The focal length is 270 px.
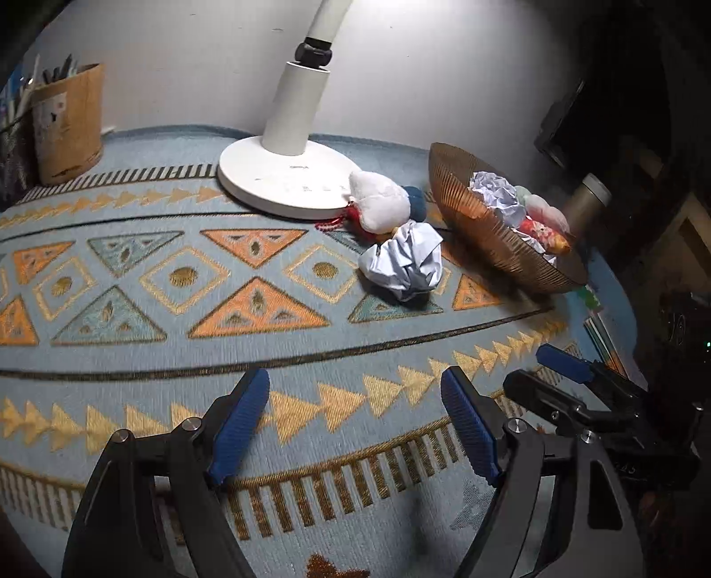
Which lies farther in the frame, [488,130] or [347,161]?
[488,130]

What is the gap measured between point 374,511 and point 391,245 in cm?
16.7

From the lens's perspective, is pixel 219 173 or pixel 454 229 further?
pixel 454 229

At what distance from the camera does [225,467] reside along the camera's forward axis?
0.06 metres

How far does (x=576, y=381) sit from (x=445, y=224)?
236mm

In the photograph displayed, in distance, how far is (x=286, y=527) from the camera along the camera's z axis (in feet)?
0.30

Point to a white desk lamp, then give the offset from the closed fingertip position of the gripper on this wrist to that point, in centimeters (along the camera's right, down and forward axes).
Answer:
(289, 174), offset (-5.9, -15.1, 10.6)

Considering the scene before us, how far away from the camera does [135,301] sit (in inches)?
5.03

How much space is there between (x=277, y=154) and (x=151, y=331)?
0.716ft

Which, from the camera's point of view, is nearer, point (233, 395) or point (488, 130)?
point (233, 395)

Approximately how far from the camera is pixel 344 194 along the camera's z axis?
0.24 m

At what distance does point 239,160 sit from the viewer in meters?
0.22

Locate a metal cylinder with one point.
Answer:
(587,200)

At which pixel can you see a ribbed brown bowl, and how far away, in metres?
(485, 236), 0.231 metres

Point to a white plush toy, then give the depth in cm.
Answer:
(379, 207), 21.5 cm

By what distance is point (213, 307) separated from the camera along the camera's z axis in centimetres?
14.9

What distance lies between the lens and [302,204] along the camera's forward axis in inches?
8.36

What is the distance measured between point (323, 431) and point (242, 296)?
9.3 centimetres

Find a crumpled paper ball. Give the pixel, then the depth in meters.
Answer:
(403, 262), 0.184 meters

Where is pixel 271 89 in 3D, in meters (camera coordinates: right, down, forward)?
(-0.098, -0.252, 0.251)

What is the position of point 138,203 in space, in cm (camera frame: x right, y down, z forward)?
(-18.2, -7.9, 17.0)

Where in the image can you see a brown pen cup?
[67,129]

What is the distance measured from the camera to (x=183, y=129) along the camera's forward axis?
0.802ft
